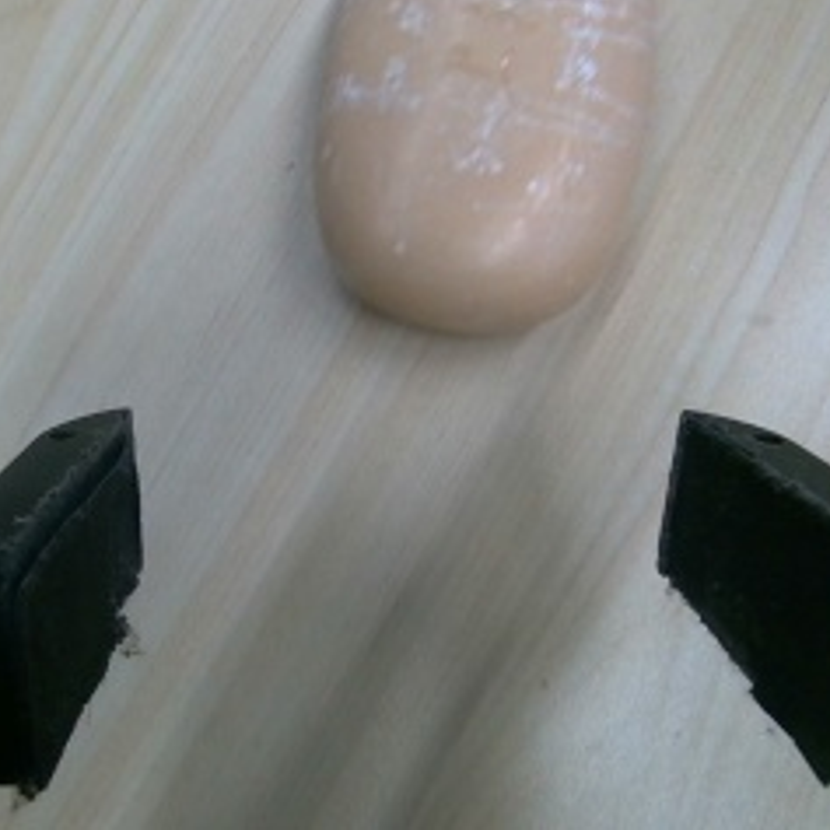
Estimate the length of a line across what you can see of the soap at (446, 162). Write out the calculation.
Actual size ≈ 5.5 cm
Edges: (316, 162), (639, 162)
Size in pixels = 639 − 316 = 323 px
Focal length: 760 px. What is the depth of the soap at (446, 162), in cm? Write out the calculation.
Distance from the camera = focal length × actual size ÷ size in pixels = 760 × 5.5 ÷ 323 = 12.9 cm
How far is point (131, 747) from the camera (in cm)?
14.0
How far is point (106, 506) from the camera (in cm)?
8.4
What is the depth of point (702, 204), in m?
0.147
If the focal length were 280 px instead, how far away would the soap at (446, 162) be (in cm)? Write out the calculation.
Distance from the camera = focal length × actual size ÷ size in pixels = 280 × 5.5 ÷ 323 = 4.8 cm
